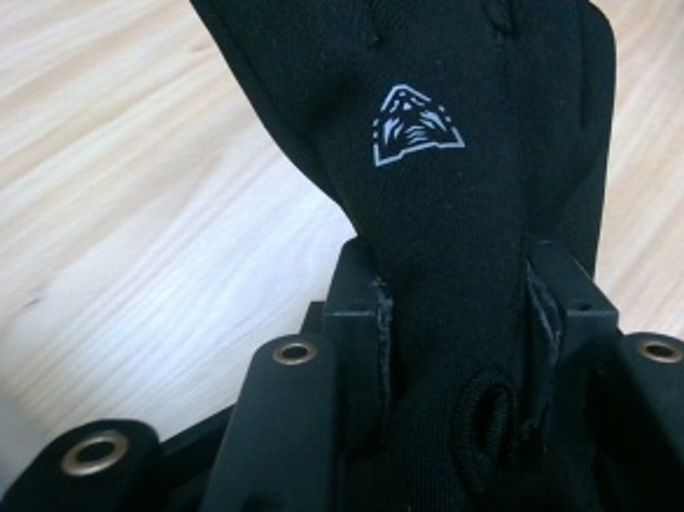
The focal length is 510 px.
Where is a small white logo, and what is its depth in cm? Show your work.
Position in the image: (414, 125)
Opposite edges: (372, 129), (449, 110)
Size in the image = sqrt((449 - 372)^2 + (129 - 110)^2) = 79 px
Real size ≈ 1.5 cm
Distance from the camera = focal length * real size / size in the image = 510 * 1.5 / 79 = 9.7 cm
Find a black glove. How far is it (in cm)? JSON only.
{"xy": [468, 199], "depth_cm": 9.4}
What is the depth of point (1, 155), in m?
0.244
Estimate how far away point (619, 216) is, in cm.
27.4
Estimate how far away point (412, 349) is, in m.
0.090
